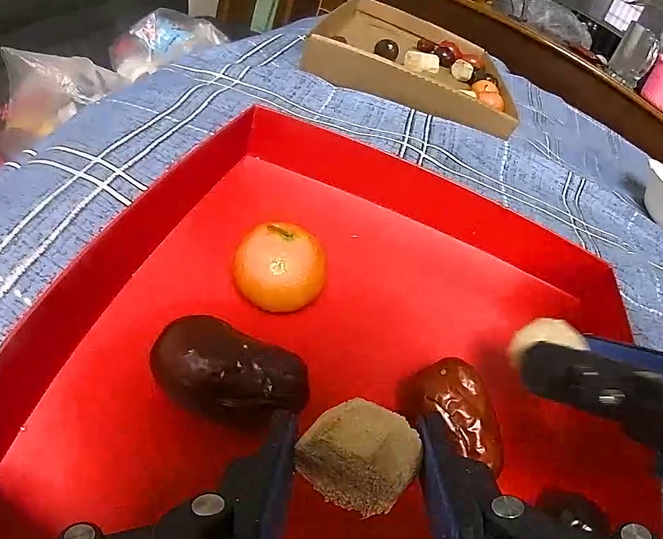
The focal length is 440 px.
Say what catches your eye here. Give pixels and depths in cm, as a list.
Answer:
- red tray (91, 260): 13.1 cm

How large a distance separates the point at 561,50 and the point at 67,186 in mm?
895

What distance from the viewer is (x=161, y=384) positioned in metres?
0.118

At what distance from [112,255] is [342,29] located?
0.469 m

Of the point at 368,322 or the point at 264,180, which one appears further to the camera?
the point at 264,180

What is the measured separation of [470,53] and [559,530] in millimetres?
618

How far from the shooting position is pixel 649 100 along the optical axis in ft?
2.259

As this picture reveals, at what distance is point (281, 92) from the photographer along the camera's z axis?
0.318 metres

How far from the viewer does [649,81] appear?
26.55 inches

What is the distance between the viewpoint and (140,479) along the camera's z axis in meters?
0.111

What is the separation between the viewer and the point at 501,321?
20.5 centimetres

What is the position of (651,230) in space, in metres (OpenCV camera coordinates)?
(0.322, -0.048, 0.355)

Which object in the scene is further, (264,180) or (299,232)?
(264,180)

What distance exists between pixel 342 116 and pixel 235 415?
260mm

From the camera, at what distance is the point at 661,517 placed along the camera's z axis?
0.351 feet

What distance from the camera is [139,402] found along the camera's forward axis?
0.422ft

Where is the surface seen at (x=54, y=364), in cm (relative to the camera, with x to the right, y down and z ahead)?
(-9.3, 3.0, 12.2)

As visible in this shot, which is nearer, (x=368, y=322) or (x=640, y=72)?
(x=368, y=322)
